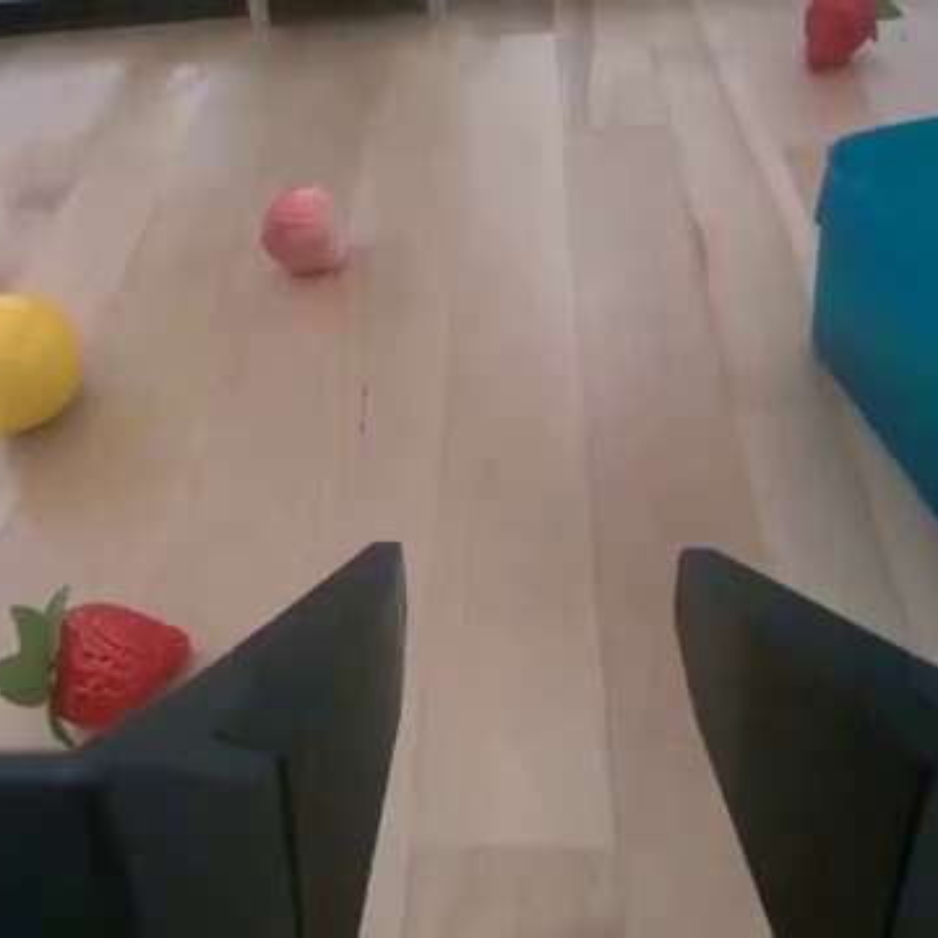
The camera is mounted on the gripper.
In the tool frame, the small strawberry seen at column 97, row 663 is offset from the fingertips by 4.0 inches left, 2.6 inches down and 3.3 inches forward.
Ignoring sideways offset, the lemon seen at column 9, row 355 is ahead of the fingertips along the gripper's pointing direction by 6.9 inches.
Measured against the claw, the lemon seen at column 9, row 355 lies left.
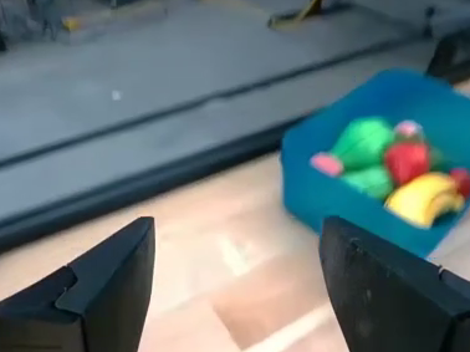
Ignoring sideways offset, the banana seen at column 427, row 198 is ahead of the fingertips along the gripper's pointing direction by 6.9 inches.
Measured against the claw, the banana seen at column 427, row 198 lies right.
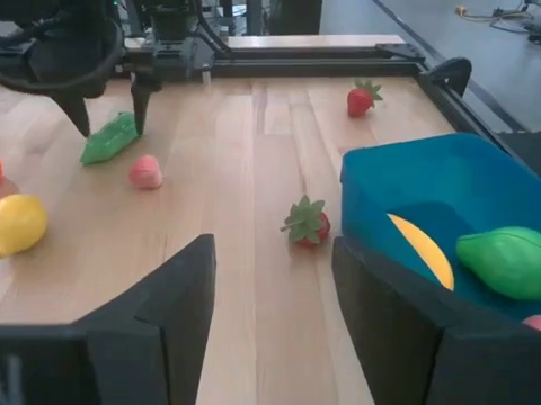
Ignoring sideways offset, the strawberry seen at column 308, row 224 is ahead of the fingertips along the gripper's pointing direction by 6.8 inches.
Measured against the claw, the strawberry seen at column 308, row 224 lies right.
